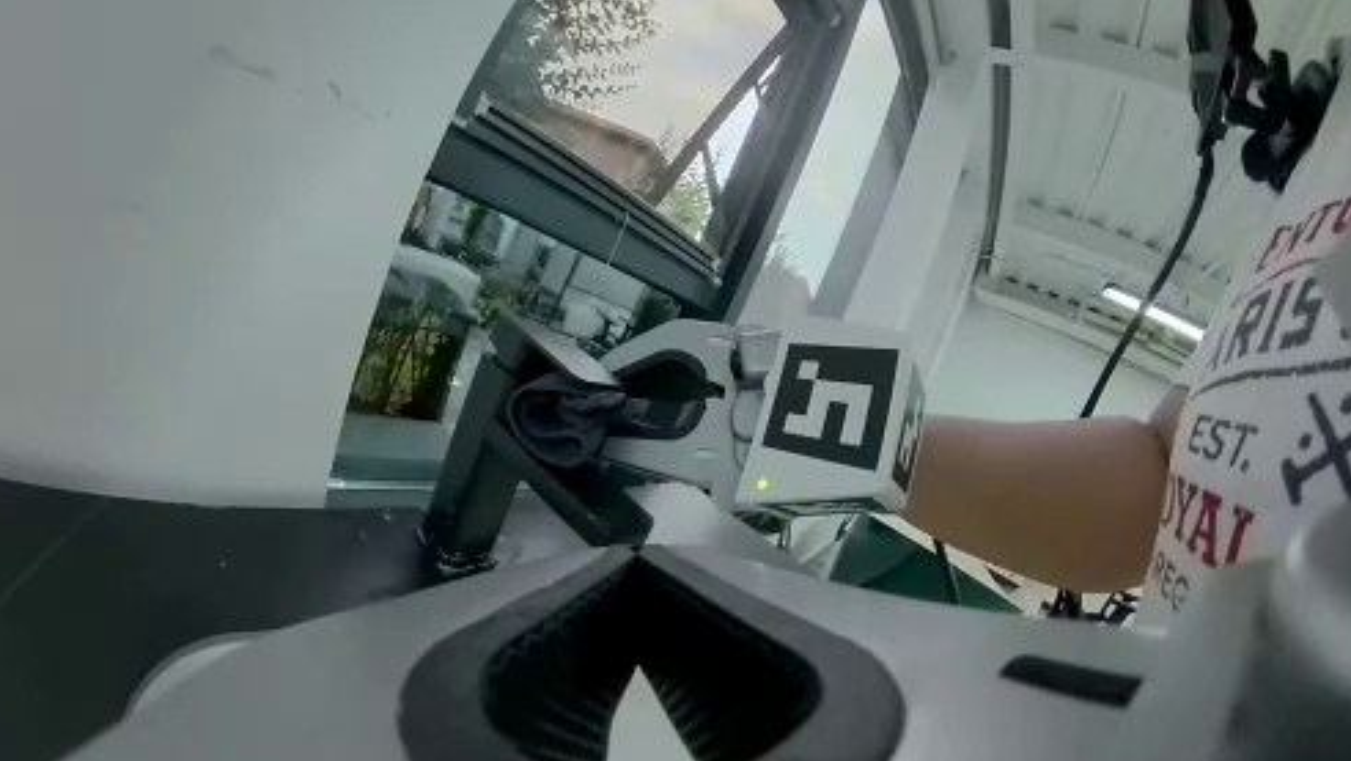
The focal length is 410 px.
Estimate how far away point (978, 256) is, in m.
3.22
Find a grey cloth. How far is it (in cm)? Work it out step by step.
Location: (561, 418)
Opposite edges: (507, 407), (609, 433)
Size in the image = √((609 - 507)² + (433 - 407)²) = 105 px
True size ≈ 6.1 cm
Distance from the camera = focal length · true size / size in the image = 410 · 6.1 / 105 = 23.8 cm
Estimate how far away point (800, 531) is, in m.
1.58
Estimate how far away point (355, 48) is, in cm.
19.1
